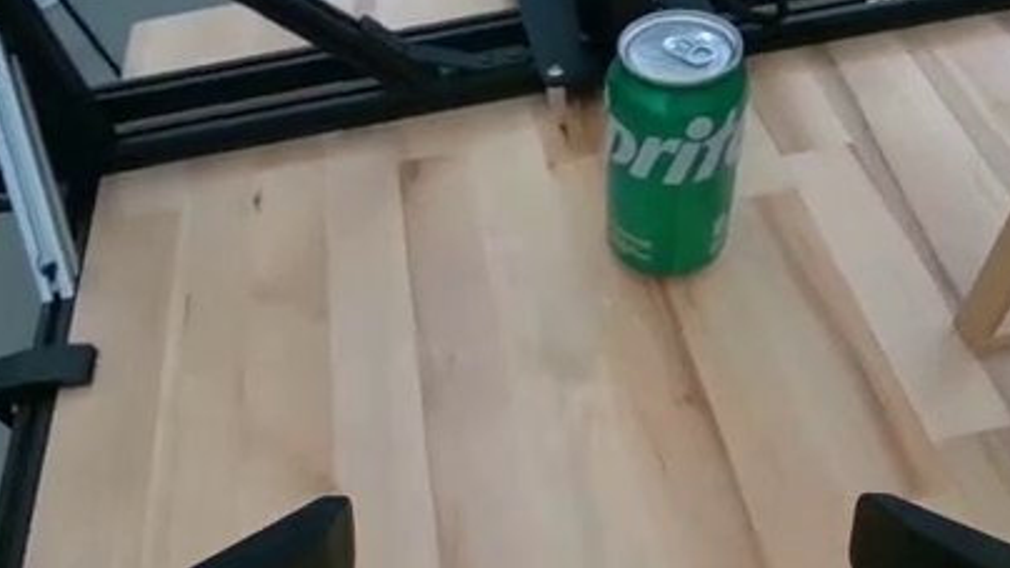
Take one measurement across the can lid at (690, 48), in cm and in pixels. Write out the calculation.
True span ≈ 5.4 cm
Opposite edges: (618, 48), (741, 48)
Span in pixels = 741 - 618 = 123 px
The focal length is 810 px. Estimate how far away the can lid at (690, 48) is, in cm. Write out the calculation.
Distance = focal length × true span / span in pixels = 810 × 5.4 / 123 = 35.6 cm
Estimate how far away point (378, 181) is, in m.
0.51
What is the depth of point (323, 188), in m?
0.51
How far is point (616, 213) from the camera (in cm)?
41.9
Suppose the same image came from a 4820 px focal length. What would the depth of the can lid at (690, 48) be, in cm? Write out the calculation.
Distance = focal length × true span / span in pixels = 4820 × 5.4 / 123 = 211.6 cm
